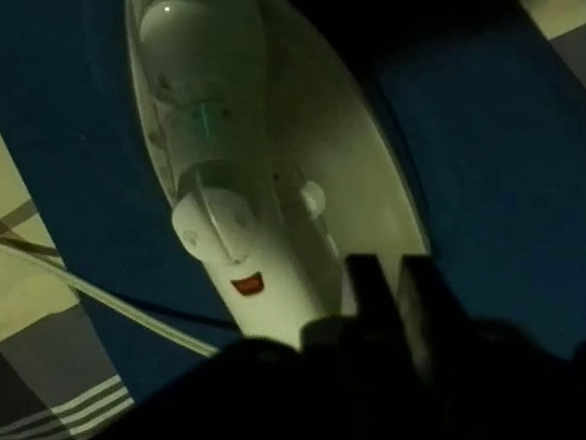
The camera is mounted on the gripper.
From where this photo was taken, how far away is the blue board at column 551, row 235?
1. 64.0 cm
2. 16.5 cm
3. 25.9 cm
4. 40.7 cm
4
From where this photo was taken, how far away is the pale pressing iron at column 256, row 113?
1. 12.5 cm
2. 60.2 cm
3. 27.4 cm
3
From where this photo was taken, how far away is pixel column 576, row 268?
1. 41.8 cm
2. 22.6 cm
1
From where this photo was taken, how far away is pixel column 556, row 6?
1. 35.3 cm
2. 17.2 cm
1
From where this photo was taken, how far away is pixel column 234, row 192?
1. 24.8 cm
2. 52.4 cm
1
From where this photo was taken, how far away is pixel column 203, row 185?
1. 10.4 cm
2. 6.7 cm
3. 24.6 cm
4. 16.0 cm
3
